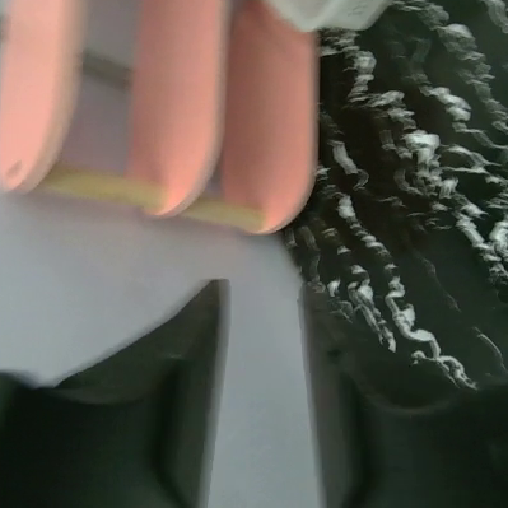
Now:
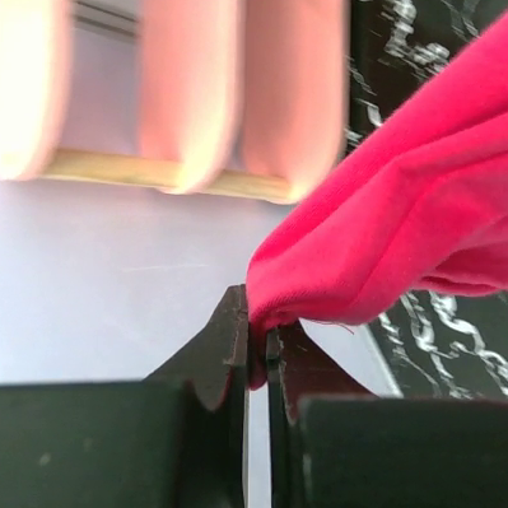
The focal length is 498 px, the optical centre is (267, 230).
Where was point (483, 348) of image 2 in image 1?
[439, 353]
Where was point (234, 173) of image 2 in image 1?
[213, 201]
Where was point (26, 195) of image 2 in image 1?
[23, 207]
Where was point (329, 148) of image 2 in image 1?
[300, 183]
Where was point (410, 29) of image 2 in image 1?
[371, 77]
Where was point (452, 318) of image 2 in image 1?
[412, 328]
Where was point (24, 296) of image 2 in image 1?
[18, 292]
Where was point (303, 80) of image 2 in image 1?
[278, 122]
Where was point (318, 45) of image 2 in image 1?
[291, 91]
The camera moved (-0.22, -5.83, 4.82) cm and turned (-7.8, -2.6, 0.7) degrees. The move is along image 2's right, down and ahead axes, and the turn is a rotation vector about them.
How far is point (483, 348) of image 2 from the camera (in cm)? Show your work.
Match in image 1: (439, 353)
Lens distortion: small
Without the rotation = (439, 353) rotated by (7.8, 2.6, -0.7) degrees = (461, 282)
Parallax in y = 282 - 348 = -66 px
Pixels from centre = 282 - 230 = 52 px
Depth = (focal length * move down - pixels from centre * move ahead) / parallax = (498 * (-5.83) - 52 * 4.82) / (-66) = (-2903.34 - 250.64) / (-66) = -3153.98 / (-66) = 47.8 cm
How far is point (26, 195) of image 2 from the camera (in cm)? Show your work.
Match in image 1: (23, 207)
Lens distortion: small
Without the rotation = (23, 207) rotated by (7.8, 2.6, -0.7) degrees = (46, 142)
Parallax in y = 142 - 195 = -53 px
Pixels from centre = 142 - 230 = -88 px
Depth = (focal length * move down - pixels from centre * move ahead) / parallax = (498 * (-5.83) - (-88) * 4.82) / (-53) = (-2903.34 - (-424.16)) / (-53) = -2479.18 / (-53) = 46.8 cm
